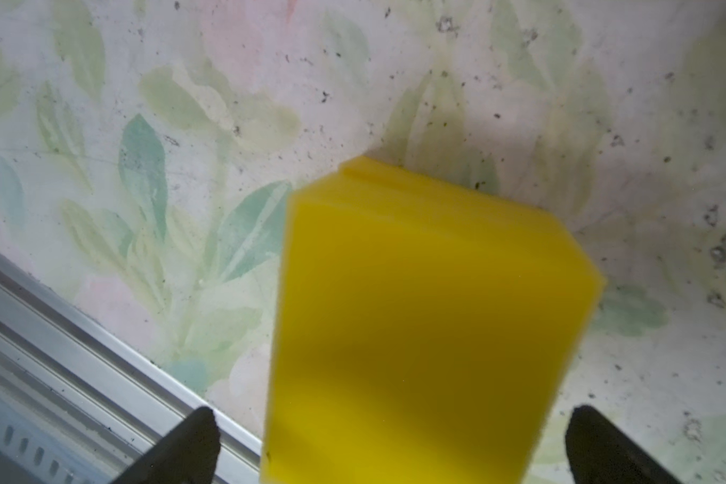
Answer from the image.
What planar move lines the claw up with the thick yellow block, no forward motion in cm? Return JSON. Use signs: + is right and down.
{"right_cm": 0.8, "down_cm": -2.5}

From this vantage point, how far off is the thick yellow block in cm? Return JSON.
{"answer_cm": 8.4}

